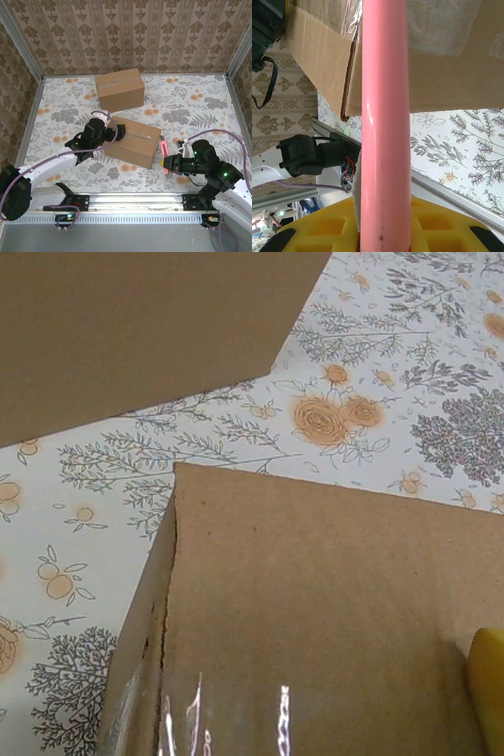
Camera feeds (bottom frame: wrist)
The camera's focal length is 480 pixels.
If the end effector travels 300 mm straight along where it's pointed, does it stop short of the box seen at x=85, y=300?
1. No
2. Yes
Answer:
1
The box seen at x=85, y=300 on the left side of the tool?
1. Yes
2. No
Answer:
1
